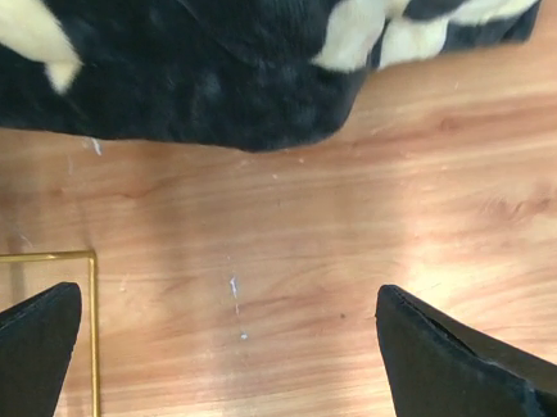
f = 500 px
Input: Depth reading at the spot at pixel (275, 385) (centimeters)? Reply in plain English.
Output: Estimated at 31.6 cm.
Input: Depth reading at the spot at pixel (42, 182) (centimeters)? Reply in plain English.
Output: Estimated at 34.9 cm.
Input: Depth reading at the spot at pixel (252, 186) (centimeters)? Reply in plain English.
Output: Estimated at 32.4 cm.
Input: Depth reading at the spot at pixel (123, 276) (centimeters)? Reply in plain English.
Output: Estimated at 33.6 cm.
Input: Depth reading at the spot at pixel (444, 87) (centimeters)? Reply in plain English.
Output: Estimated at 30.8 cm.
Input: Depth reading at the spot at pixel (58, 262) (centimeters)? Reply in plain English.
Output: Estimated at 34.4 cm.
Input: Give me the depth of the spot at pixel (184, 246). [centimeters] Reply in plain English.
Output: Around 33.0 cm.
